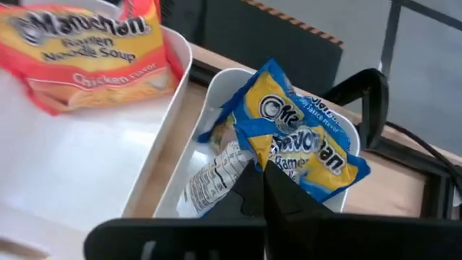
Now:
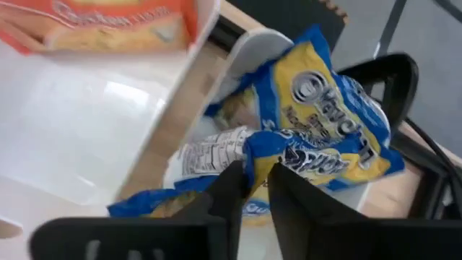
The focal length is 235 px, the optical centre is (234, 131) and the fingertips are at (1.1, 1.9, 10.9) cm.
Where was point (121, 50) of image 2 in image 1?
[125, 101]
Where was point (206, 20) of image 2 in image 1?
[186, 68]
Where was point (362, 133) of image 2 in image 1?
[326, 142]
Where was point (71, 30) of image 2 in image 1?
[86, 92]
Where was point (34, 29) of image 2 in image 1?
[61, 95]
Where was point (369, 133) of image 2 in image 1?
[333, 141]
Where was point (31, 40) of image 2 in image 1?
[59, 104]
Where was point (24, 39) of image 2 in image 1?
[54, 104]
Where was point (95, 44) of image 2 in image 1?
[105, 100]
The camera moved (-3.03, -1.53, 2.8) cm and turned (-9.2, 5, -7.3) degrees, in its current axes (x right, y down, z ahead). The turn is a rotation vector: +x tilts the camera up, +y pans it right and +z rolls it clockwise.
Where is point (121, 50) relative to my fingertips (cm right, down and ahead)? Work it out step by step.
Same point in image 1: (125, 101)
Lens distortion: small
With the camera's turn undone = (125, 101) rotated by (9.2, -5, 7.3) degrees = (102, 43)
Shift in x = 102 − 121 = -19 px
Pixels from centre = 102 − 234 = -132 px
Depth = (focal length × move right − pixels from centre × move ahead) / shift = (235 × (-3.03) − (-132) × 2.8) / (-19) = (-712.05 − (-369.6)) / (-19) = -342.45 / (-19) = 18.0 cm
Right of the camera = (x − centre x) × depth / focal length = (121 − 234) × 18.0 / 235 = -8.7 cm
Down from the camera = (y − centre y) × depth / focal length = (50 − 131) × 18.0 / 235 = -6.2 cm
Offset = (right, down, depth) − fingertips = (-8.7, -6.2, 18.0) − (1.1, 1.9, 10.9) = (-9.8, -8.1, 7.1) cm
Between the fingers? no
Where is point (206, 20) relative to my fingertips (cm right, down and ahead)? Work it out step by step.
Same point in image 1: (186, 68)
Lens distortion: small
With the camera's turn undone = (186, 68) rotated by (9.2, -5, 7.3) degrees = (172, 16)
Shift in x = 172 − 206 = -34 px
Pixels from centre = 172 − 234 = -62 px
Depth = (focal length × move right − pixels from centre × move ahead) / shift = (235 × (-3.03) − (-62) × 2.8) / (-34) = (-712.05 − (-173.6)) / (-34) = -538.45 / (-34) = 15.8 cm
Right of the camera = (x − centre x) × depth / focal length = (206 − 234) × 15.8 / 235 = -1.9 cm
Down from the camera = (y − centre y) × depth / focal length = (20 − 131) × 15.8 / 235 = -7.5 cm
Offset = (right, down, depth) − fingertips = (-1.9, -7.5, 15.8) − (1.1, 1.9, 10.9) = (-3.0, -9.4, 4.9) cm
Between the fingers? no
